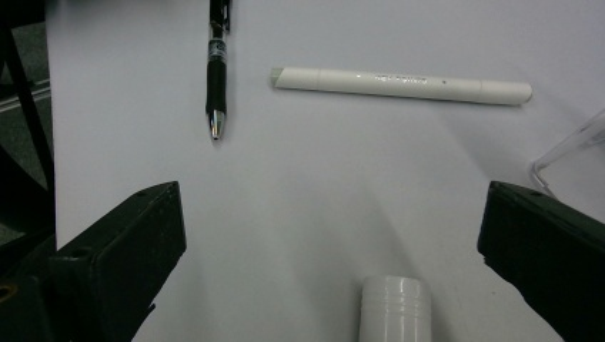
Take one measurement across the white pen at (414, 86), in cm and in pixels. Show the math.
Real size ~ 14.4 cm
Opposite edges: (271, 77), (531, 95)
Size in pixels = sqrt((531 - 271)**2 + (95 - 77)**2) = 261 px
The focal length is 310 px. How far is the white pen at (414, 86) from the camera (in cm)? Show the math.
Depth = focal length * real size / size in pixels = 310 * 14.4 / 261 = 17.1 cm
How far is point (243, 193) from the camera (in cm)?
16.0
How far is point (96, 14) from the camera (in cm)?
23.4
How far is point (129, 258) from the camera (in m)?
0.066
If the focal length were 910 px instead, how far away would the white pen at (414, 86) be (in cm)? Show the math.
Depth = focal length * real size / size in pixels = 910 * 14.4 / 261 = 50.2 cm
